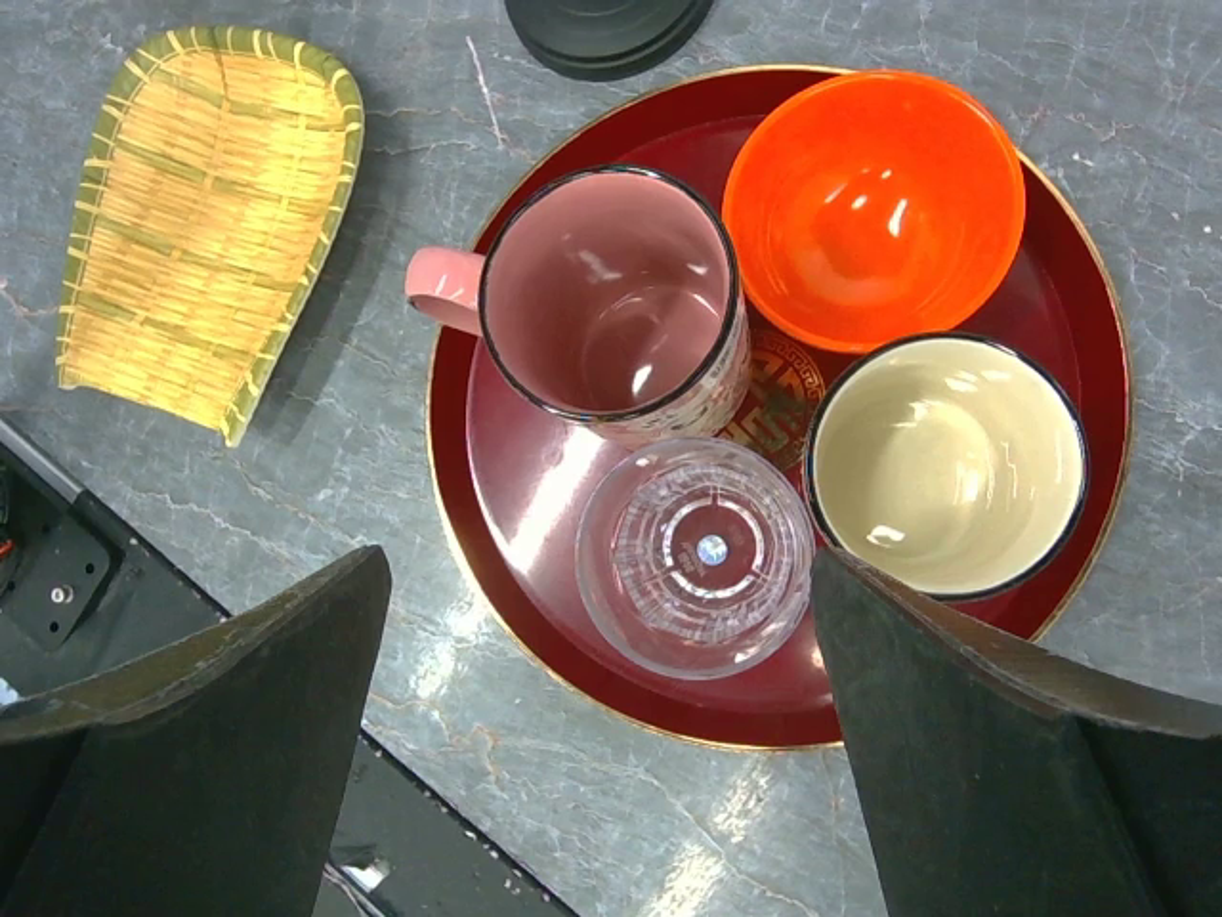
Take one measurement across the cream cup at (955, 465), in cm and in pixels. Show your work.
Real size ≈ 8.7 cm
Endpoints: (828, 394), (1070, 529)
Size in pixels = √((1070 − 828)² + (529 − 394)²) = 277 px
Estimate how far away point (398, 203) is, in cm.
40.2
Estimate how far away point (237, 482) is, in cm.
41.1
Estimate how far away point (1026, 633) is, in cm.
29.3
